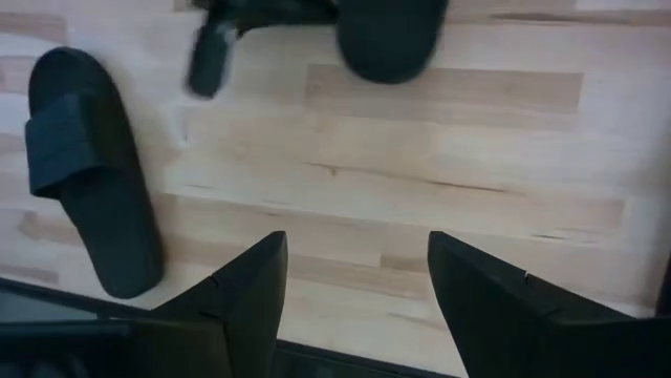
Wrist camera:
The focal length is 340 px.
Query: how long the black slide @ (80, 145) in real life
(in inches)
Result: about 10.2 in
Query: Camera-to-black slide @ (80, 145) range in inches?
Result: about 12.0 in
